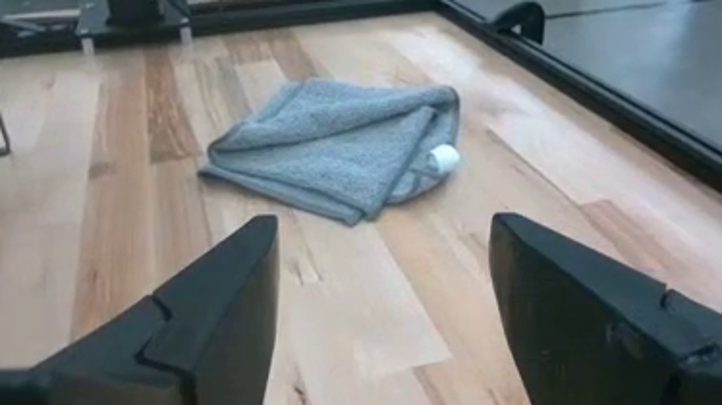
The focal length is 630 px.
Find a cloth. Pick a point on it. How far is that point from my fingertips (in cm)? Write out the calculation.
Where the fingertips would meet: pixel (384, 234), depth ≈ 10.9 cm
Cloth: pixel (329, 151), depth ≈ 45.1 cm
Forward = object depth - fingertip depth = 45.1 - 10.9 = 34.2 cm
Right of the fingertips ≈ -0.7 cm
Down from the fingertips ≈ -0.2 cm
Total distance = √(forward² + right² + down²) = √(34.2² + (-0.7)² + (-0.2)²) = 34.2 cm
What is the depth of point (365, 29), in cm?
74.1
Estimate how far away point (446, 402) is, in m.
0.272
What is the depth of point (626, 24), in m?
3.391
